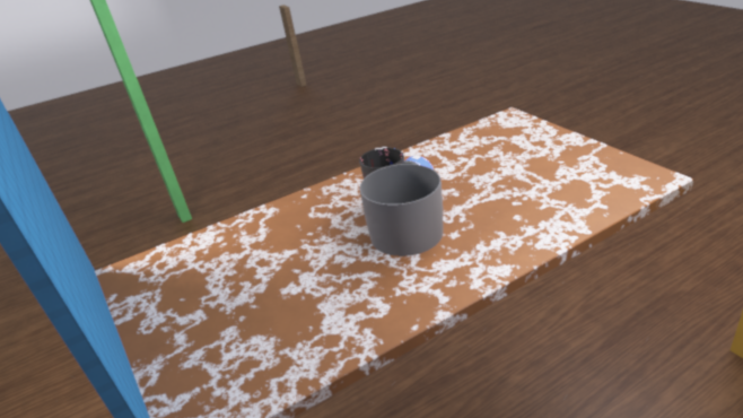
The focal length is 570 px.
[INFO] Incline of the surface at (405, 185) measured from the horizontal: 89 deg
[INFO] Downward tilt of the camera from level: 31 deg
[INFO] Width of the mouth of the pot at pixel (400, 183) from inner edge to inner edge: 156 millimetres
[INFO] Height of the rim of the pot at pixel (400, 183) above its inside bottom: 116 millimetres
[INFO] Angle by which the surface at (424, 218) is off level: 89 deg
